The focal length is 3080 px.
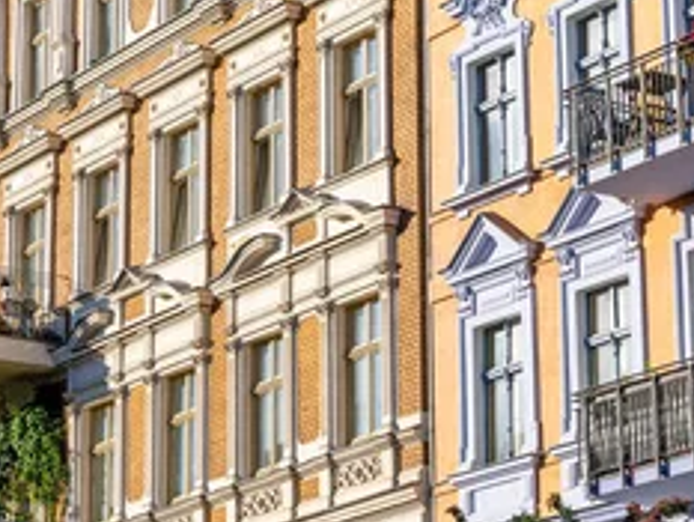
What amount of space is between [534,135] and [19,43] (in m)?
13.9

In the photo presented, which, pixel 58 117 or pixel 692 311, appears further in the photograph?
pixel 58 117

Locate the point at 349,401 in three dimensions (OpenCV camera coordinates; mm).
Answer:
(37, 1737, 38310)

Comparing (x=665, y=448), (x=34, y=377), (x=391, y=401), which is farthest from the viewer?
(x=34, y=377)

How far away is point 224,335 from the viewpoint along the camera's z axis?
4056 cm

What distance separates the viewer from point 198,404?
4091cm

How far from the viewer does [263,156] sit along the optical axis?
40.9m

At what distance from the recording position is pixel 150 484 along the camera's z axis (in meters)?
41.5

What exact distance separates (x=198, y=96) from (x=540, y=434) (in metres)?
9.44

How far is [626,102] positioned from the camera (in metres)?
33.0

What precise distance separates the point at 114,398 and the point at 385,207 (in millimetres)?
6883

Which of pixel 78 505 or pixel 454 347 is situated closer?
pixel 454 347

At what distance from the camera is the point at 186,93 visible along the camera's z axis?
42.3 m

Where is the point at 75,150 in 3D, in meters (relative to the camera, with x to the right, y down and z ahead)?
(-3.95, -1.61, 44.88)

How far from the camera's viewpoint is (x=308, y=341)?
38971 millimetres

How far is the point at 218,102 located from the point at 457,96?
5.65 m

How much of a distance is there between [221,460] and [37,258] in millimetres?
6546

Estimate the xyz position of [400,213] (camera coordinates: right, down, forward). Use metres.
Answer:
(0.65, -0.58, 37.44)

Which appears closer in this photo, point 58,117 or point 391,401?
point 391,401

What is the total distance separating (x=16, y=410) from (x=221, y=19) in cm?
697

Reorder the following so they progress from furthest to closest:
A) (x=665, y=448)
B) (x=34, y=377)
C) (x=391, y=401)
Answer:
(x=34, y=377), (x=391, y=401), (x=665, y=448)

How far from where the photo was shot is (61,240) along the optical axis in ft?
147

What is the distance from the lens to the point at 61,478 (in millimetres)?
43705
